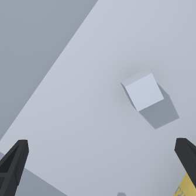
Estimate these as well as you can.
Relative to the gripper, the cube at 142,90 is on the right.
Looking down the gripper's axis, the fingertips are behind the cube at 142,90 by 5.8 cm.
